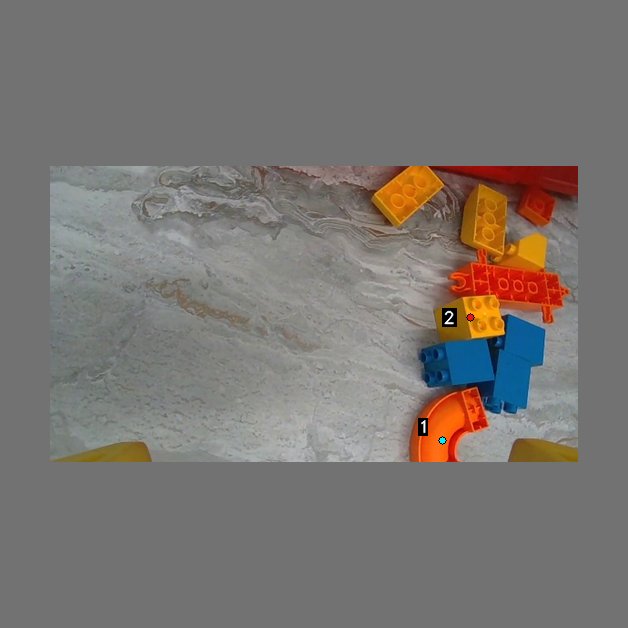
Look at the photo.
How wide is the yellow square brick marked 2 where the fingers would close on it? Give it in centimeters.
3.2 cm, roughly.
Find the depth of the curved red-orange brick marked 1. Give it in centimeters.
26.4 cm.
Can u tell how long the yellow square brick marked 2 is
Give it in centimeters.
4.9 cm, roughly.
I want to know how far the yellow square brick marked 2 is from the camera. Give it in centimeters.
The yellow square brick marked 2 sits about 26.4 cm away.
